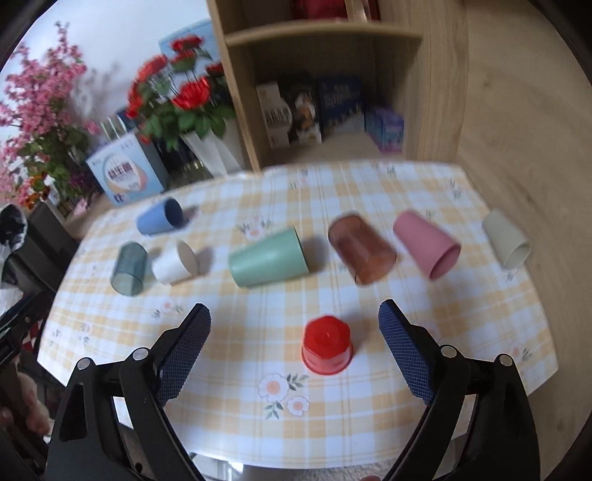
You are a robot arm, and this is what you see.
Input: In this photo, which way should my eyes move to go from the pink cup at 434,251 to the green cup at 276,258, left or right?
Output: left
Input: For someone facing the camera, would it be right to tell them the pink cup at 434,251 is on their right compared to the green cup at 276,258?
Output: no
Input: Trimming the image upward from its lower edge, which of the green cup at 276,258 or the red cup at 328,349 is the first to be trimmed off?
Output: the red cup
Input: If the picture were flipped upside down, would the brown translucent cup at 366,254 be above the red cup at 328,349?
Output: no
